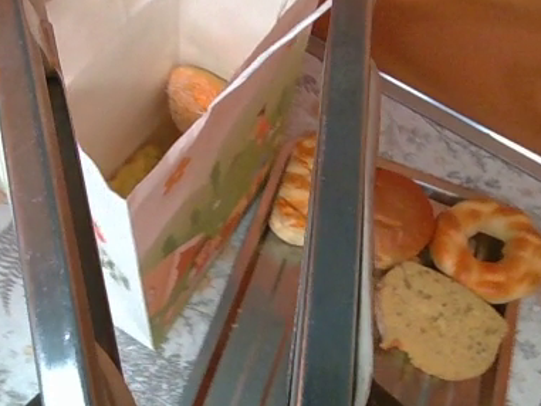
(1) Is the brown roll near <401, 217> positioned on the right or on the left of the brown tray near <266, 403>, as seen in the image?
1. right 2. left
Solution: 1. right
(2) As the image shows it, is the brown roll near <401, 217> left or right of the striped croissant near <293, 195>?
1. left 2. right
Solution: 2. right
(3) Toward the pinkish bun near <195, 92> in the image: is the brown roll near <401, 217> moved up or down?
1. up 2. down
Solution: 1. up
(4) Is the brown roll near <401, 217> positioned on the right or on the left of the pinkish bun near <195, 92>, as seen in the image?
1. right 2. left
Solution: 1. right
(5) Tell me whether the brown tray near <266, 403> needs to go down or up in the image to reach the brown roll near <401, 217>.
1. up 2. down
Solution: 1. up
